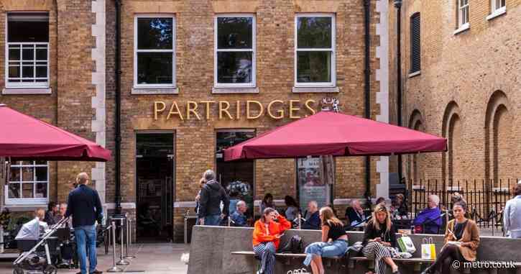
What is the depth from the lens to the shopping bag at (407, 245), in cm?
1414.1
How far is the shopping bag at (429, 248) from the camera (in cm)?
1398.4
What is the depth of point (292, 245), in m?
14.80
